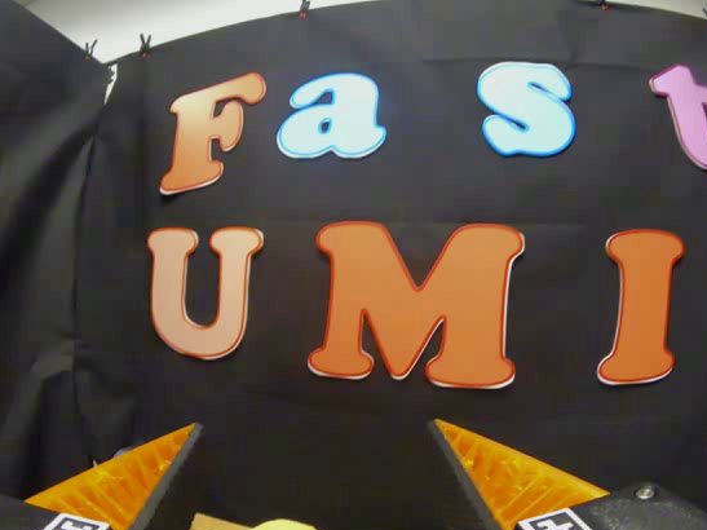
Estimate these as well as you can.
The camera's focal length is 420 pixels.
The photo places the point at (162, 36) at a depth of 133.8 cm.
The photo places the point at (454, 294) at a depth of 71.1 cm.
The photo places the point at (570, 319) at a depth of 64.9 cm.
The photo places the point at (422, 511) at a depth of 64.3 cm.
